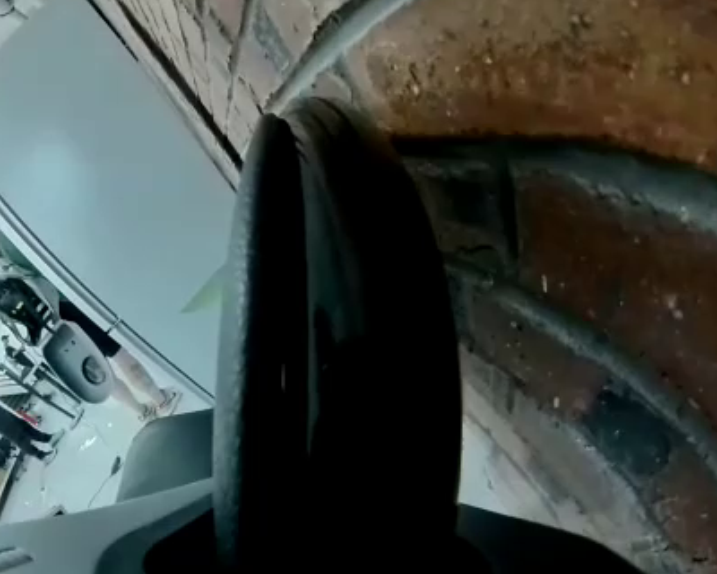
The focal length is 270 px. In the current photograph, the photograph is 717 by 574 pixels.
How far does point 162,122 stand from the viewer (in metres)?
0.509

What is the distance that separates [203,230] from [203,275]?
0.126m

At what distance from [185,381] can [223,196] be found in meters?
0.606

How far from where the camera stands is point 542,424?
133mm

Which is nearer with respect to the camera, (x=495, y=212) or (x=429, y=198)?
(x=495, y=212)

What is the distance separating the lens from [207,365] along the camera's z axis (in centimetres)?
76.6

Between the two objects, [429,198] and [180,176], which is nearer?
[429,198]

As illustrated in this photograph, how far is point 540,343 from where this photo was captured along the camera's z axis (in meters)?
0.111

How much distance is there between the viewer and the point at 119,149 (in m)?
0.475

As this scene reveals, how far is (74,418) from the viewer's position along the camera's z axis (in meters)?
1.724

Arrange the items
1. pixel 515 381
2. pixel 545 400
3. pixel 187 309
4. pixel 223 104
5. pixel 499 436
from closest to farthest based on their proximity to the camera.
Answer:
pixel 545 400 → pixel 515 381 → pixel 499 436 → pixel 223 104 → pixel 187 309

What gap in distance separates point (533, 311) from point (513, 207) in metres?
0.044

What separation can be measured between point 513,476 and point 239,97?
502mm

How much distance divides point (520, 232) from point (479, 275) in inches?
1.59

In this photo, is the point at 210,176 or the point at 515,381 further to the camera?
the point at 210,176

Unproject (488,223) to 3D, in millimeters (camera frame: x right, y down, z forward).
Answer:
(51, -26, 107)

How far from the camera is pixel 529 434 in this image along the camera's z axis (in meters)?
0.151

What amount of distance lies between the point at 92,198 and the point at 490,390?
2.775 ft

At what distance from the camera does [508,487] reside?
0.229 meters

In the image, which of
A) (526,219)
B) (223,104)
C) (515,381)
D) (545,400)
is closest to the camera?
(526,219)

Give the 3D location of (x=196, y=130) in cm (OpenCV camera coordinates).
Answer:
(-37.4, -41.0, 57.0)

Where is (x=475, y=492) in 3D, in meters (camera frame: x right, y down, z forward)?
(0.205, 0.312, 0.351)

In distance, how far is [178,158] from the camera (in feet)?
1.820
